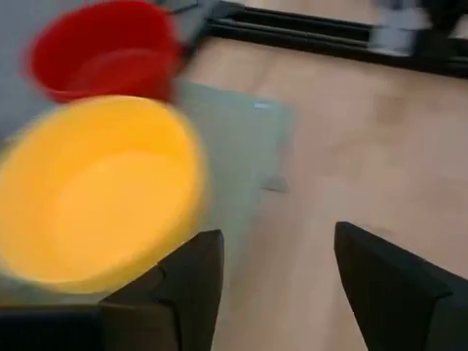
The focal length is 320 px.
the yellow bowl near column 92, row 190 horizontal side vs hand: left
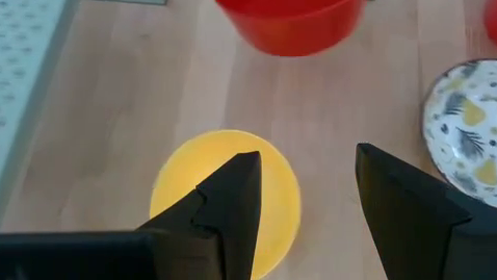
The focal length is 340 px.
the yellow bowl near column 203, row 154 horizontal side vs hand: left
